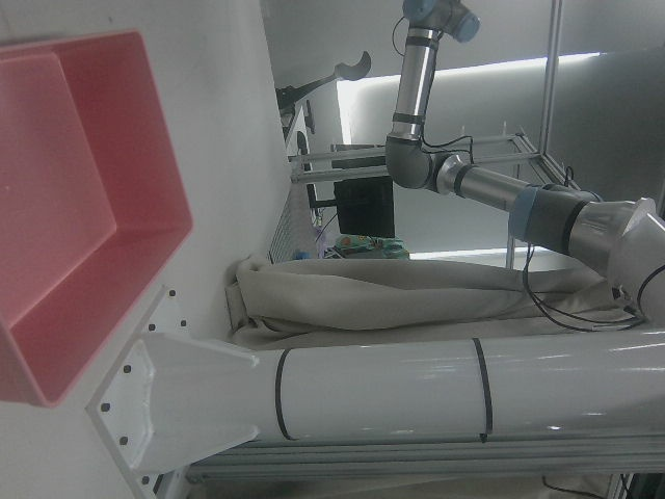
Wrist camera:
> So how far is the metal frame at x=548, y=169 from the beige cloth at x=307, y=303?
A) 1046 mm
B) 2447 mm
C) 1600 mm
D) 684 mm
A) 1046 mm
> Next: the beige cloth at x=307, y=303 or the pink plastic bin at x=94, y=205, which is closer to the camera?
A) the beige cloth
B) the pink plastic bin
B) the pink plastic bin
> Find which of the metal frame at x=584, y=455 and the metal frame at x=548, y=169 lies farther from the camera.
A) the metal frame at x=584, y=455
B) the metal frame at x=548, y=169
B) the metal frame at x=548, y=169
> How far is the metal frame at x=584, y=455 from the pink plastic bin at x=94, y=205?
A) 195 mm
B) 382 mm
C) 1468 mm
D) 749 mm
D) 749 mm
